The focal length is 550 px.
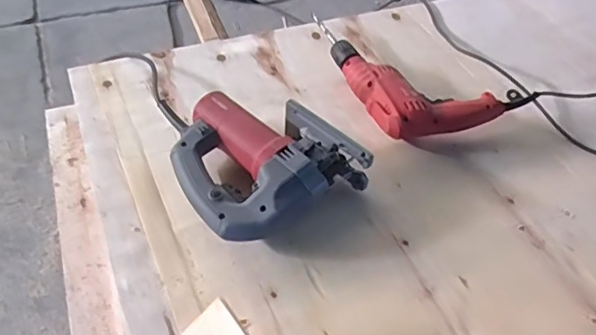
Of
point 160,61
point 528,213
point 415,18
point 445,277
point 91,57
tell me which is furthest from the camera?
point 91,57

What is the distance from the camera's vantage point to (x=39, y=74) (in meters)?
1.290

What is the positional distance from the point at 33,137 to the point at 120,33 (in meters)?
0.383

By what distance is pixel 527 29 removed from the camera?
3.357ft

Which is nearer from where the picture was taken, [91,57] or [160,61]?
[160,61]

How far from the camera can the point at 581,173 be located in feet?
2.676

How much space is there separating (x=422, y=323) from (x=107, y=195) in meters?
0.446

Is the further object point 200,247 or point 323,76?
point 323,76

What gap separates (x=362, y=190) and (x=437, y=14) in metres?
0.481

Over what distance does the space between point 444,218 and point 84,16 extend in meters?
1.130

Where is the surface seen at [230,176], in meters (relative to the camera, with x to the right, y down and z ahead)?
(-0.094, 0.012, 0.769)

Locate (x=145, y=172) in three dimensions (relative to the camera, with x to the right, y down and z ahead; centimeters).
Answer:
(-21.7, 0.7, 77.9)

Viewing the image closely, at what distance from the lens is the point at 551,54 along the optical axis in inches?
39.05

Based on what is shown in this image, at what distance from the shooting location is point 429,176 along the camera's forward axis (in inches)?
31.39

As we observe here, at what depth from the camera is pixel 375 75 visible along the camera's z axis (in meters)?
0.847

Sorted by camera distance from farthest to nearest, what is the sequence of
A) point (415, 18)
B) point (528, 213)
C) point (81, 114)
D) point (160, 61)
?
point (415, 18), point (160, 61), point (81, 114), point (528, 213)

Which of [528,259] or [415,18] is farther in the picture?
[415,18]

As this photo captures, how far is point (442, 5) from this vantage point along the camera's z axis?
42.45 inches

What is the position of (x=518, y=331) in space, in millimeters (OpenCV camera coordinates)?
(262, 195, 651)

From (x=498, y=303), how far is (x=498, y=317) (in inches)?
0.71

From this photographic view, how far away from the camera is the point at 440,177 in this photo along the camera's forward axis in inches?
31.42

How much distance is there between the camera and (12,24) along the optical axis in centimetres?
140.0

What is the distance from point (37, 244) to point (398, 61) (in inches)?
28.72
